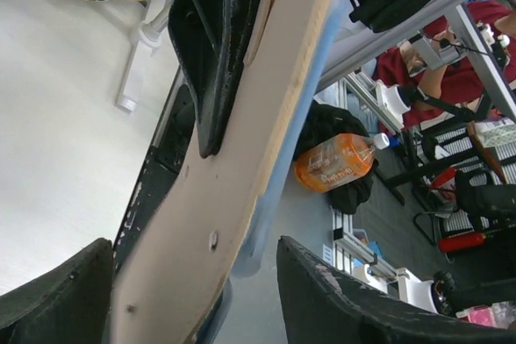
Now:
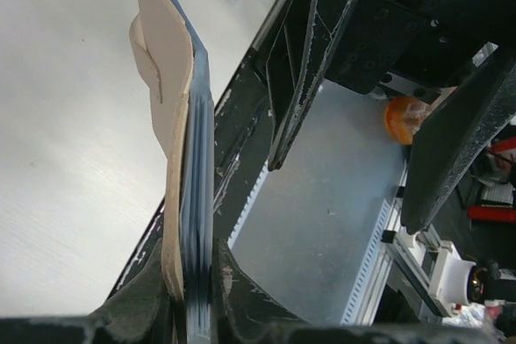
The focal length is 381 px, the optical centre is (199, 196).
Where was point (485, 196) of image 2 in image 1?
[448, 227]
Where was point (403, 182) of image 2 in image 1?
[337, 225]
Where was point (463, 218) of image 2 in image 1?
[437, 253]
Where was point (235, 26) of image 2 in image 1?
[135, 135]
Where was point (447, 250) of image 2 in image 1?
[404, 276]
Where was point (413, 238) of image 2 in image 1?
[367, 273]
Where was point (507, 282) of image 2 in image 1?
[465, 288]
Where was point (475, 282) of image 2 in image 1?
[440, 298]
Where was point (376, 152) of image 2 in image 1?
[299, 205]
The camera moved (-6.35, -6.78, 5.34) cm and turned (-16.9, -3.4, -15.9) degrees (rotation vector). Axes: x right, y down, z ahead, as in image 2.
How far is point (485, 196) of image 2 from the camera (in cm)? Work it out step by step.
In image 1: (448, 227)
Lens distortion: small
Corrected for the turn = (448, 227) rotated by (16.9, 3.4, 15.9) degrees = (476, 187)
Shift in x = 476 - 485 = -9 px, too small to triangulate
Depth ~ 384.7 cm
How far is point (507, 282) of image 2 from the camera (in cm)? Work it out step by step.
In image 1: (465, 288)
Lens distortion: small
Corrected for the turn = (465, 288) rotated by (16.9, 3.4, 15.9) degrees = (464, 248)
Shift in x = 464 - 507 = -43 px
Pixels from centre = 464 - 199 = 265 px
Depth = (focal length * move right - pixels from centre * move ahead) / shift = (381 * (-6.35) - 265 * 5.34) / (-43) = (-2419.35 - 1415.1) / (-43) = -3834.45 / (-43) = 89.2 cm
